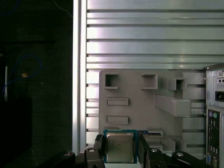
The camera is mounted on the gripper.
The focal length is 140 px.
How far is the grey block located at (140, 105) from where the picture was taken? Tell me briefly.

Somewhere near 35.8 cm.

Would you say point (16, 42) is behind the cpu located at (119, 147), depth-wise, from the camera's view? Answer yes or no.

yes

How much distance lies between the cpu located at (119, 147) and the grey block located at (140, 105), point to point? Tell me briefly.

Looks like 22.7 cm.

